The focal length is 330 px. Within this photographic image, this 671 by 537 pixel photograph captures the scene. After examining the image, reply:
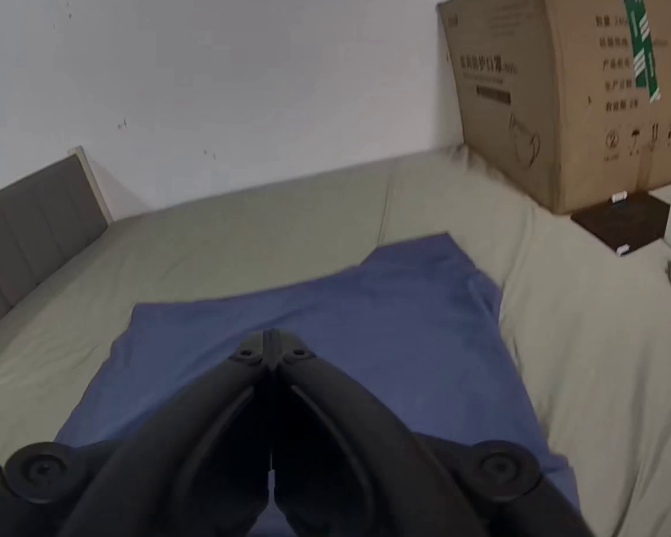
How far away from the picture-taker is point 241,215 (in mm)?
949

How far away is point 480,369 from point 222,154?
3.593ft

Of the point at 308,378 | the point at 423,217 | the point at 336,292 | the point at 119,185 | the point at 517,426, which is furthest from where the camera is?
the point at 119,185

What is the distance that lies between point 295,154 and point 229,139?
0.25m

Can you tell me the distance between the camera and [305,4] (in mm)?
830

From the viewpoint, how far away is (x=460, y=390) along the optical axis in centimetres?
36.5

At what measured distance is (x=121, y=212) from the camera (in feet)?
4.11

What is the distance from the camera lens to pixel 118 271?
791mm

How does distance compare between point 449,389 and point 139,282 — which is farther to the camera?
point 139,282

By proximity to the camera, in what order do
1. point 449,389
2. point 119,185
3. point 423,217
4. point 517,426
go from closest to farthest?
1. point 517,426
2. point 449,389
3. point 423,217
4. point 119,185

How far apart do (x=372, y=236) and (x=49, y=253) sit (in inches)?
43.42

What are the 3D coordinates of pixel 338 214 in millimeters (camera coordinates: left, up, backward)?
(-10, 135, -821)

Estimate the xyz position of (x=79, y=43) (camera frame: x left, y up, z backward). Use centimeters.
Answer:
(100.0, 86.9, -80.9)

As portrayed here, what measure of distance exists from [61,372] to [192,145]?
0.93m

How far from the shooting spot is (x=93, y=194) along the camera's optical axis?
1130 mm

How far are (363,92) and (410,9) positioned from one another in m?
0.34

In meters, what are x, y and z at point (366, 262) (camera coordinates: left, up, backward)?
(-0.059, 0.010, -0.621)

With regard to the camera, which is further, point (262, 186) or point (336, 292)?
point (262, 186)

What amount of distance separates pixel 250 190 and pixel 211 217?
21.3 centimetres

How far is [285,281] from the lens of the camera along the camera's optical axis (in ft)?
2.04

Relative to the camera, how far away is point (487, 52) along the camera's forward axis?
67.9cm

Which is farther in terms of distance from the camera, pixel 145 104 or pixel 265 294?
pixel 145 104

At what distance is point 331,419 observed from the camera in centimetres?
7.4
